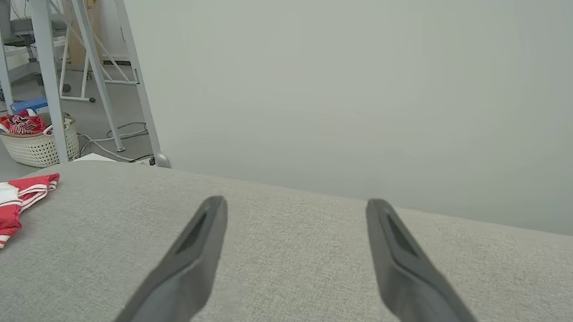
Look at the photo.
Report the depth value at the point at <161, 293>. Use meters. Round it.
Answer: Approx. 0.07 m
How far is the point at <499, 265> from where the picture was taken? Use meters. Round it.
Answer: Approx. 0.33 m
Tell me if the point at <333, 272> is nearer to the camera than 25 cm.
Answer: No
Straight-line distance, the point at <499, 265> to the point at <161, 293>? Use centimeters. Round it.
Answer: Approx. 36 cm
